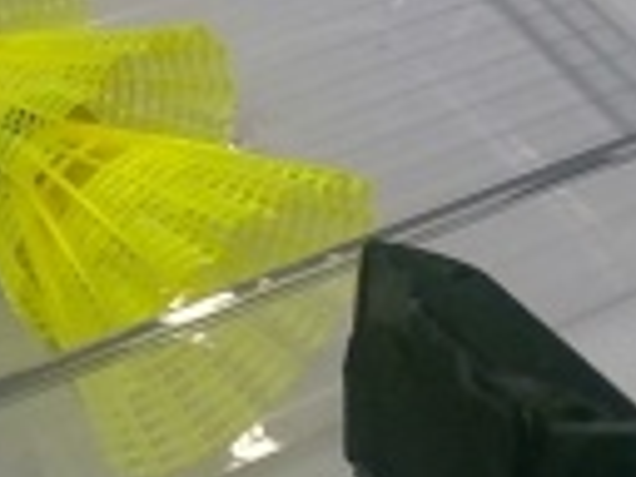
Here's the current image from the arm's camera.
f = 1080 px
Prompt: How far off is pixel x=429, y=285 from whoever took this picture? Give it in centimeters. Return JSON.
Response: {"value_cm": 10}

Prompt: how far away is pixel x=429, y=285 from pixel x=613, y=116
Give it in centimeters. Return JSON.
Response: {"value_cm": 22}

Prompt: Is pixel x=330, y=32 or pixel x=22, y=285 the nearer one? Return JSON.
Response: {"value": "pixel x=22, y=285"}

